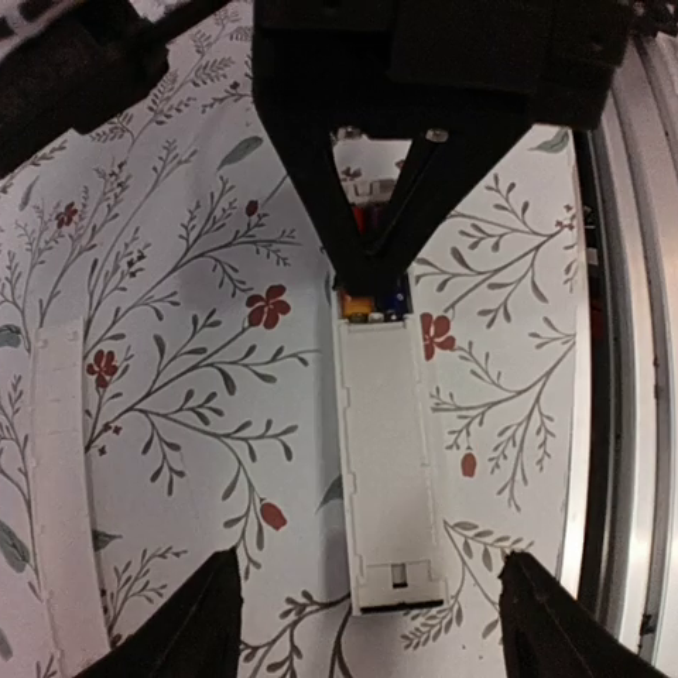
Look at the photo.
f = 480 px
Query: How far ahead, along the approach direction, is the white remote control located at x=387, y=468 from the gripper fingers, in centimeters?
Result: About 5 cm.
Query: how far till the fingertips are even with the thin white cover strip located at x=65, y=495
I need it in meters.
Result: About 0.05 m.
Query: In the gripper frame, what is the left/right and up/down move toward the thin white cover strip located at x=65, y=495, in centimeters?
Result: You'd move 12 cm to the left and 4 cm down.
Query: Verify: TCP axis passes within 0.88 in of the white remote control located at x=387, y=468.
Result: Yes
